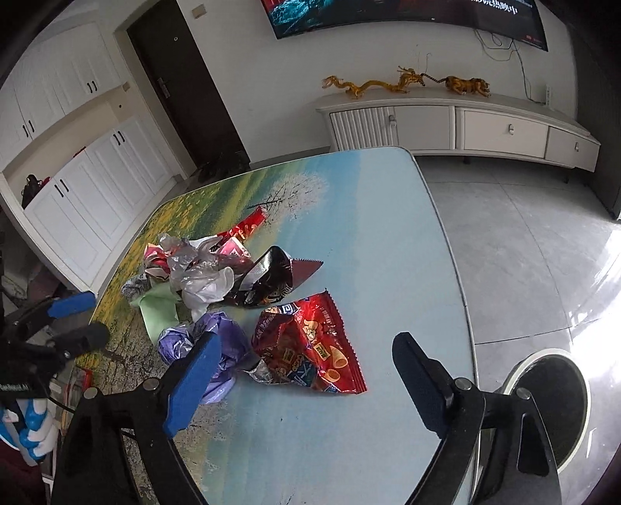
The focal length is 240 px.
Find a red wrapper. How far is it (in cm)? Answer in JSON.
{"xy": [300, 340], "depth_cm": 13.3}
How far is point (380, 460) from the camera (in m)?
0.11
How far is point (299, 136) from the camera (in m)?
1.26
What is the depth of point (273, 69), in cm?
92.7
